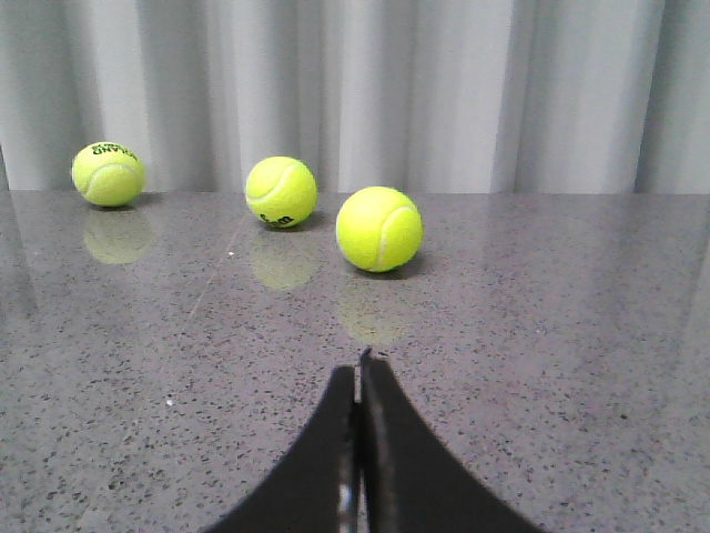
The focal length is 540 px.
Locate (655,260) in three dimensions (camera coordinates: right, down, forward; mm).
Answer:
(259, 6, 471)

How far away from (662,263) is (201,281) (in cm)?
38.0

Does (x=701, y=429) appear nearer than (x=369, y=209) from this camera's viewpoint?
Yes

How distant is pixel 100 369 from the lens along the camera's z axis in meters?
0.301

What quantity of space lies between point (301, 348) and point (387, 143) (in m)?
0.374

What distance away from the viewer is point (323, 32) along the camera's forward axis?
0.606 metres

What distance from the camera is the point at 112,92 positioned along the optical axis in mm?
605

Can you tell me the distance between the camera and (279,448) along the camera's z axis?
246 millimetres

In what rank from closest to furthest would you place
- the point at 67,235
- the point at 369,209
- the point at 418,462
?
the point at 418,462, the point at 369,209, the point at 67,235

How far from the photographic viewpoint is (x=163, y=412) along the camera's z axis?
26.8cm

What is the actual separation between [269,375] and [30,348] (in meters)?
0.144

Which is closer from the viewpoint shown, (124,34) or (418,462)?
(418,462)

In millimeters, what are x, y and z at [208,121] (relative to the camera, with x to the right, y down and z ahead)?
(-169, -156, 647)

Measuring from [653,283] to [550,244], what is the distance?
96 millimetres

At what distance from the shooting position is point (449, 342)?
0.336 m

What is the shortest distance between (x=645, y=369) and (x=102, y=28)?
0.588 metres

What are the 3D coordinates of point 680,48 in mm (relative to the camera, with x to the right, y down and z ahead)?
(371, -231, 621)

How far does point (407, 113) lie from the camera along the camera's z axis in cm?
64.2

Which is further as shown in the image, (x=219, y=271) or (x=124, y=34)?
(x=124, y=34)

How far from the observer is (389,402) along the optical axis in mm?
93

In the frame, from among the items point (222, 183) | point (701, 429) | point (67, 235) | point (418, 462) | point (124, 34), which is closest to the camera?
point (418, 462)

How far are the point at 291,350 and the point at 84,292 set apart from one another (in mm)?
170

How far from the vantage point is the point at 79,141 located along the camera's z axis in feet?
2.105
